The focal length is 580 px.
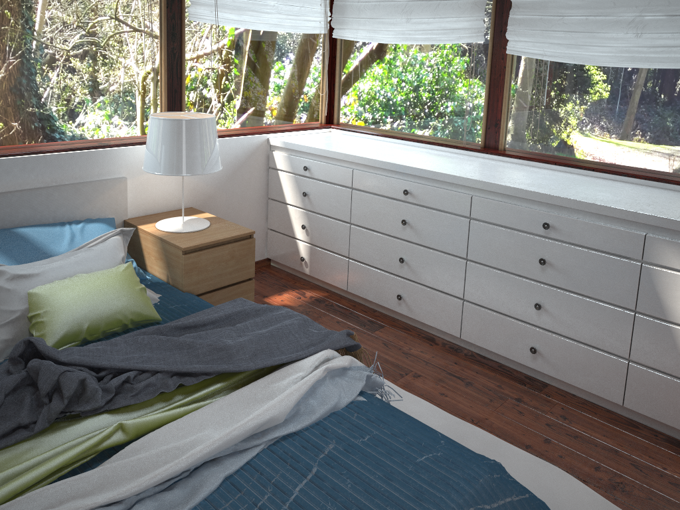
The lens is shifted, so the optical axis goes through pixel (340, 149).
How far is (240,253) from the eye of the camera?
2980 mm

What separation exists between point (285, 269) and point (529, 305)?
5.73 feet

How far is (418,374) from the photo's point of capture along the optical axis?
268cm

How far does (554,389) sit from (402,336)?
0.78 meters

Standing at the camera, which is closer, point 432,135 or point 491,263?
point 491,263

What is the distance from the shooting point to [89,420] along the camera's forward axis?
1666 millimetres

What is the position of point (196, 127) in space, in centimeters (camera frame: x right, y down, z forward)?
(-71, -11, 286)

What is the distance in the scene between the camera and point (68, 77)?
2.99 m

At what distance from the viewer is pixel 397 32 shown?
381 cm

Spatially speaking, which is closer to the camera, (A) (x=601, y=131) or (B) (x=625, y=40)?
(B) (x=625, y=40)

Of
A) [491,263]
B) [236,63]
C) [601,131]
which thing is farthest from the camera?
[236,63]

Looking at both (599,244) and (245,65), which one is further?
(245,65)

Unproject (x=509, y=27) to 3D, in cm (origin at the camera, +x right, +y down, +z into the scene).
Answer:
(95, -68, 324)

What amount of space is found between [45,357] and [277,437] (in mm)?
757

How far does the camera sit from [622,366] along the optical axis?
2383 mm

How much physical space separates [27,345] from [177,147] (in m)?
1.19

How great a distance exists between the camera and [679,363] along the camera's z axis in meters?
2.23

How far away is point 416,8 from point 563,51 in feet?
3.27

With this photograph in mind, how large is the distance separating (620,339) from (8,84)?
2.98 metres

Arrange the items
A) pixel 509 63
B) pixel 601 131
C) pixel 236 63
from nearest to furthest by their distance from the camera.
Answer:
pixel 601 131 < pixel 509 63 < pixel 236 63

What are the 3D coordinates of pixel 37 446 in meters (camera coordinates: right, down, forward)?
(-0.81, 0.80, 1.56)

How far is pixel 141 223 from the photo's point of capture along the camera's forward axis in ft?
10.1

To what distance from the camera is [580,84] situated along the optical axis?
10.2 feet
